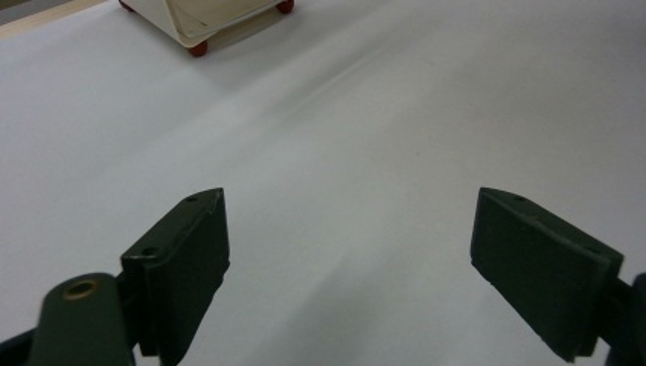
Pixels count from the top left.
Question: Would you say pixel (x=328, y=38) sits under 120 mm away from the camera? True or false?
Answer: False

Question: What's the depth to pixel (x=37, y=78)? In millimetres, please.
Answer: 263 mm

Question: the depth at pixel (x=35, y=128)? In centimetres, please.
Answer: 22.5 cm

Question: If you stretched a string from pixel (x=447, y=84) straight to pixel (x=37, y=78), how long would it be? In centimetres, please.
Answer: 31.9 cm

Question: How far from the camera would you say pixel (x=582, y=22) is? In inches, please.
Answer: 11.2 in

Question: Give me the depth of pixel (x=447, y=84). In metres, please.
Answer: 0.237 m

